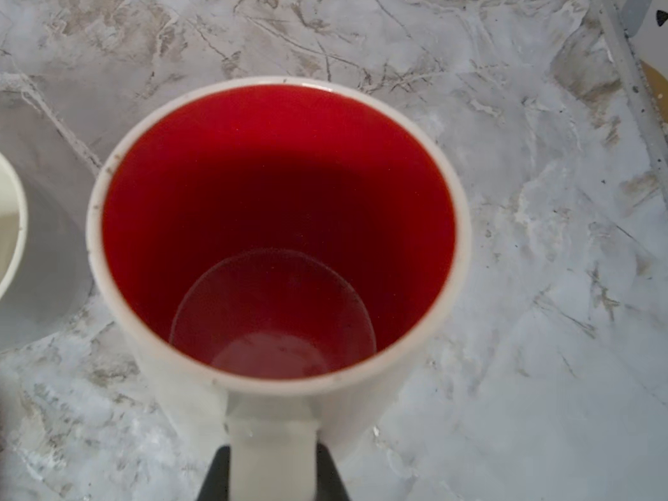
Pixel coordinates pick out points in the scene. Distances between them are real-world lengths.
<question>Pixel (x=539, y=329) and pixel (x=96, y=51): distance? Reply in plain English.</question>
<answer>Estimated: 0.330 m.</answer>
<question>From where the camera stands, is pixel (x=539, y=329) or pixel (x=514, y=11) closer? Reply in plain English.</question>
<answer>Pixel (x=539, y=329) is closer.</answer>
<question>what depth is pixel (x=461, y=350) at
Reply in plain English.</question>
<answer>About 0.268 m from the camera.</answer>
